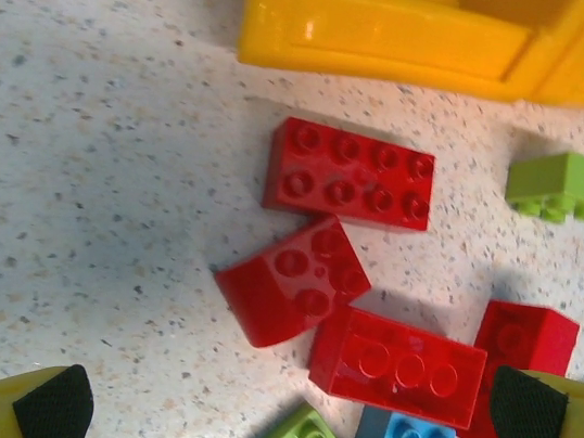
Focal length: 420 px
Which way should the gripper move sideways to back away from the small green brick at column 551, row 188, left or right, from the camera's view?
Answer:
left
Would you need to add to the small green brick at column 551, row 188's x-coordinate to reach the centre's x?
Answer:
no
